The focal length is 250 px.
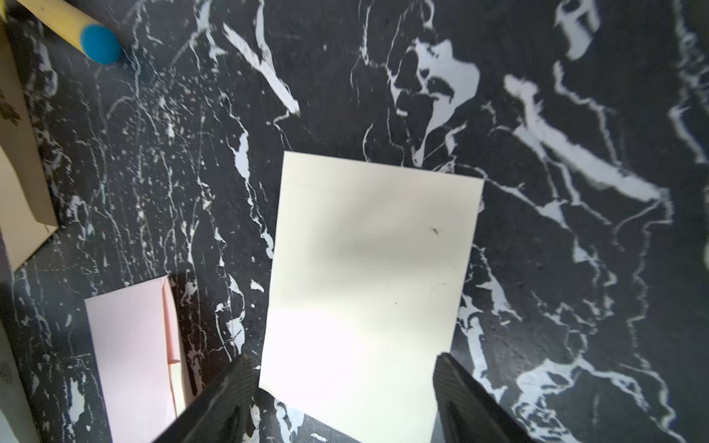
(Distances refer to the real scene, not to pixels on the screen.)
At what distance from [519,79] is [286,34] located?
0.13 metres

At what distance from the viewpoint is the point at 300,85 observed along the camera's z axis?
0.15 m

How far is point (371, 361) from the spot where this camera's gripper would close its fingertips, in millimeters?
53

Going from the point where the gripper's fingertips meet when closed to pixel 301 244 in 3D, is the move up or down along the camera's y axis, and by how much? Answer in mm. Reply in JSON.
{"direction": "up", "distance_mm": 39}

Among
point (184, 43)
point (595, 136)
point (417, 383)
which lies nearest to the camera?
point (595, 136)

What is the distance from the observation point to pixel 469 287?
0.12 metres

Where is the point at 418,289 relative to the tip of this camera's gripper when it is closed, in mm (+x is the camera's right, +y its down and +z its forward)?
(39, -18, 36)

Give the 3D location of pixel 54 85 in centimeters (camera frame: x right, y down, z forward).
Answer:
(-27.4, -12.3, 23.4)

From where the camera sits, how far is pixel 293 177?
0.503 feet

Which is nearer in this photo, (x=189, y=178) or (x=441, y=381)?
(x=441, y=381)

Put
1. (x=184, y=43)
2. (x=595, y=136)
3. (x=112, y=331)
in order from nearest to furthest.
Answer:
(x=595, y=136)
(x=184, y=43)
(x=112, y=331)

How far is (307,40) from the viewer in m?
0.15

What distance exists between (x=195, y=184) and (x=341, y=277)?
125mm

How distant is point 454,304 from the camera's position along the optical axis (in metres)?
0.12

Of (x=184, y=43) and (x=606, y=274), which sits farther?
(x=184, y=43)

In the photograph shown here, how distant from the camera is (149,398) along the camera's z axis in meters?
0.20

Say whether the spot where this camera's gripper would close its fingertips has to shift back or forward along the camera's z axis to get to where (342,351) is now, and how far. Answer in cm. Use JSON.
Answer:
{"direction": "forward", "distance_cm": 5.1}

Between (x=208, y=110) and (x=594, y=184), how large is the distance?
0.22 meters

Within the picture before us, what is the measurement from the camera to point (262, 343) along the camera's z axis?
0.17 m

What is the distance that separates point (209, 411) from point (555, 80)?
6.99 inches

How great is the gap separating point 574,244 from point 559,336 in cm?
4.0

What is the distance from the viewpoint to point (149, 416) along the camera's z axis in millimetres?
205

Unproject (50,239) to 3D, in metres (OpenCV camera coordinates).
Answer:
(-0.291, 0.014, 0.245)

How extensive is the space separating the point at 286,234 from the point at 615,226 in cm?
16.0

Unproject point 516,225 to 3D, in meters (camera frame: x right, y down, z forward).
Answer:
(0.081, 0.000, 0.116)

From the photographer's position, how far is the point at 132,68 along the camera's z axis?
198 millimetres
